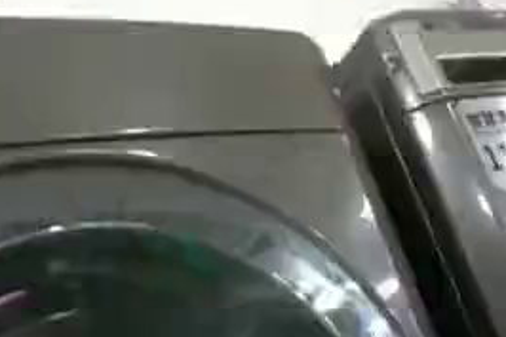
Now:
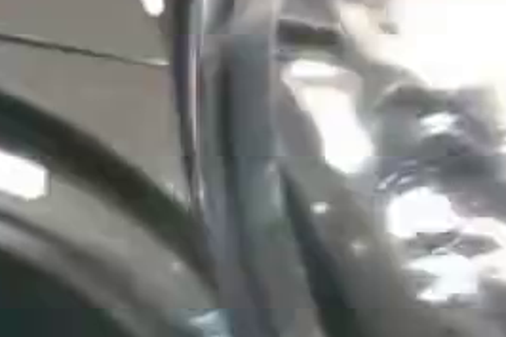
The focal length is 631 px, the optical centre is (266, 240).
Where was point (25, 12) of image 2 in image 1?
[225, 108]
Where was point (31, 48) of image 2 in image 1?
[228, 139]
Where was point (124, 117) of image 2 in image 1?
[296, 185]
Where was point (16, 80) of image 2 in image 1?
[215, 169]
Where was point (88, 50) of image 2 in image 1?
[271, 130]
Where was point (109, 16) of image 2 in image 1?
[291, 93]
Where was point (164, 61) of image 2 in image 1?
[335, 125]
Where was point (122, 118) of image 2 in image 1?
[294, 187]
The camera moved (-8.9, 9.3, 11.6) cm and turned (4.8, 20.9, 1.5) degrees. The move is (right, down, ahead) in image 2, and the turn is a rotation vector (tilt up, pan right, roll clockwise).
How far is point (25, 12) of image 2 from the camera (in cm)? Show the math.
Match in image 1: (225, 108)
Lens distortion: small
With the camera's turn undone = (225, 108) rotated by (-4.8, -20.9, -1.5) degrees = (-24, 157)
Disparity in y = 157 - 12 = 145 px
Pixels from centre = 157 - 240 = -83 px
Depth = (focal length * move down - pixels from centre * move ahead) / disparity = (631 * 9.3 - (-83) * 11.6) / 145 = (5868.3 - (-962.8)) / 145 = 6831.1 / 145 = 47.1 cm
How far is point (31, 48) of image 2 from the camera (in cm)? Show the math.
Match in image 1: (228, 139)
Lens distortion: small
With the camera's turn undone = (228, 139) rotated by (-4.8, -20.9, -1.5) degrees = (-20, 191)
Disparity in y = 191 - 48 = 143 px
Pixels from centre = 191 - 240 = -49 px
Depth = (focal length * move down - pixels from centre * move ahead) / disparity = (631 * 9.3 - (-49) * 11.6) / 143 = (5868.3 - (-568.4)) / 143 = 6436.7 / 143 = 45.0 cm
